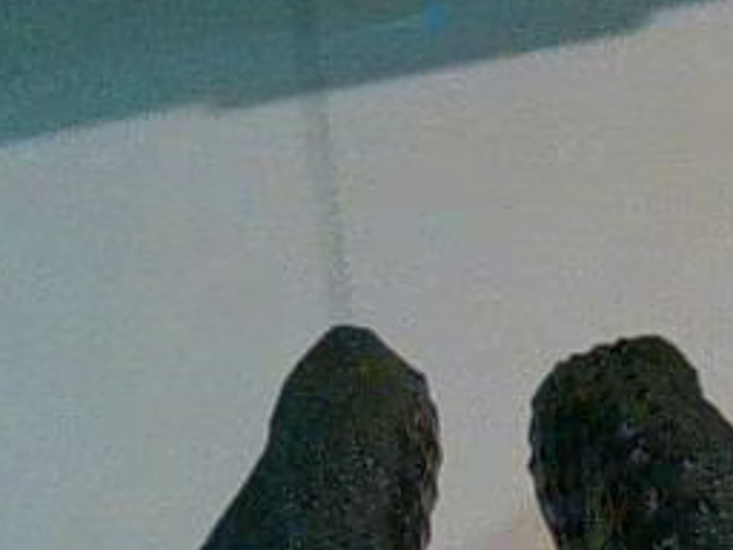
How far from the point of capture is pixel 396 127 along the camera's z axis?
70.5 centimetres

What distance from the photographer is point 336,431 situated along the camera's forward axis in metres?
0.079

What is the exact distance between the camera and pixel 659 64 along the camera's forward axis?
2.238 feet

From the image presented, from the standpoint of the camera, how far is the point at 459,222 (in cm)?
68.3

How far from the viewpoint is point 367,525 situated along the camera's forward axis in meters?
0.070

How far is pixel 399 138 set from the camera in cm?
70.4

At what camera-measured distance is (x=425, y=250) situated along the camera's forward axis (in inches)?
26.88

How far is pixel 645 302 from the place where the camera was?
648mm

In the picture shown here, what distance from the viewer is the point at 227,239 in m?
0.711

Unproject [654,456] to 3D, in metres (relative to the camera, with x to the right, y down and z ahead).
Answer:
(0.019, 0.012, 0.076)
